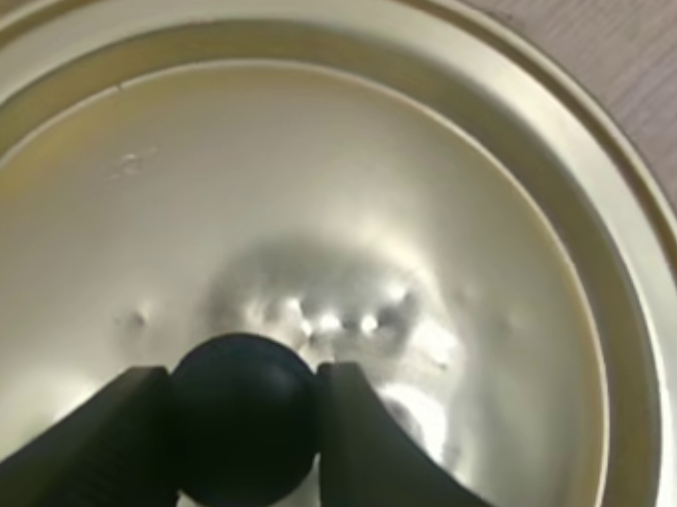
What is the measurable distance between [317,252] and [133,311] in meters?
0.035

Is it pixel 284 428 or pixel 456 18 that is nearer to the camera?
pixel 284 428

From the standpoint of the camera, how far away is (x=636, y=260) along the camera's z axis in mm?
146

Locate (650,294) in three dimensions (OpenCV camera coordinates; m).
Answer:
(0.059, 0.008, 0.145)

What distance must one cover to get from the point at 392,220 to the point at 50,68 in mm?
68

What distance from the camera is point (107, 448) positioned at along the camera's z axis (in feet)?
0.328

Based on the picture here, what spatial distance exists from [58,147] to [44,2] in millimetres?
26

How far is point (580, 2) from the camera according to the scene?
0.223 metres

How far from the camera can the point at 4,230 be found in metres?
0.139

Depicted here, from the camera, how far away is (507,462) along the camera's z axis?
0.476ft

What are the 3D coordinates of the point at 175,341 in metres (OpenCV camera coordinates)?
(-0.030, 0.016, 0.140)

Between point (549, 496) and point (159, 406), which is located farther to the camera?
point (549, 496)

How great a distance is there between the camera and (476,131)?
14.8cm

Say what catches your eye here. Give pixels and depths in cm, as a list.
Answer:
- black knob (246, 432): 12.6 cm

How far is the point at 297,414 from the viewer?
0.128 m

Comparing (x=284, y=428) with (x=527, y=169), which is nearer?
(x=284, y=428)

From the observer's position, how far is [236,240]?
143 mm
